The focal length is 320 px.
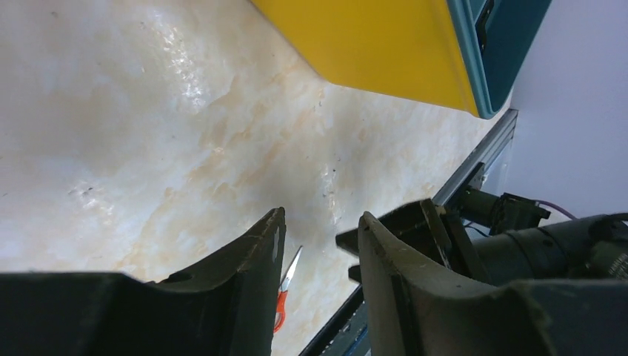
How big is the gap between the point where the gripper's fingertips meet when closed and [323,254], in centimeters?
20.0

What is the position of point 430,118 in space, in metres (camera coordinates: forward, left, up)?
(0.428, -0.149, 0.080)

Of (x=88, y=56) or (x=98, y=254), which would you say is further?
(x=98, y=254)

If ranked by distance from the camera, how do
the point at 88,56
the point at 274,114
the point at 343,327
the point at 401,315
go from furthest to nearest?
the point at 343,327 > the point at 274,114 > the point at 88,56 > the point at 401,315

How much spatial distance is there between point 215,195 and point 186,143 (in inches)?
1.68

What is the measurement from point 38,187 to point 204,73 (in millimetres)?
99

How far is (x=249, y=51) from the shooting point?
20.2 cm

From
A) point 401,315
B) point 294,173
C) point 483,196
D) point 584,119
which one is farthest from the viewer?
point 584,119

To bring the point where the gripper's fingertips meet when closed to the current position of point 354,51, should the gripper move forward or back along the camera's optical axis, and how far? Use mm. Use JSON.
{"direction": "forward", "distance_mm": 34}

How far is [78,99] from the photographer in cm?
14.6

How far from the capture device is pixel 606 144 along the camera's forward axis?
0.685 meters

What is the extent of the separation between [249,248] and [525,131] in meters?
0.881

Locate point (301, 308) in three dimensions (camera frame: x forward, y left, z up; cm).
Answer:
(34.1, 1.9, -13.9)

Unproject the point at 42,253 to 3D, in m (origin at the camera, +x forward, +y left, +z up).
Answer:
(0.154, 0.135, -0.037)

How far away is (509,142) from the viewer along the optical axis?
0.797 meters

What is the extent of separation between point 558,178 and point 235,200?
867mm

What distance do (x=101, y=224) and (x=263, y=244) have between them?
121 mm

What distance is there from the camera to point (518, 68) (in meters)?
0.190

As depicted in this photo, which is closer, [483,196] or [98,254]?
[98,254]

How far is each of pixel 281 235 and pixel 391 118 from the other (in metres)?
0.262

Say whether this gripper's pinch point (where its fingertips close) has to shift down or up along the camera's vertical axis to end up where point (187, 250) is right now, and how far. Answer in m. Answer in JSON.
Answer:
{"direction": "down", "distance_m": 0.029}

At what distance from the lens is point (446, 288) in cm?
6.2

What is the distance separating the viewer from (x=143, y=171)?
0.581 feet

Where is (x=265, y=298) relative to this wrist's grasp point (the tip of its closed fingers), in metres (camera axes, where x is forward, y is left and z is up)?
(-0.053, 0.016, -0.017)

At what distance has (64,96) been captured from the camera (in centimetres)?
14.1

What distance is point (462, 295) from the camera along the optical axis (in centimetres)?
4.5
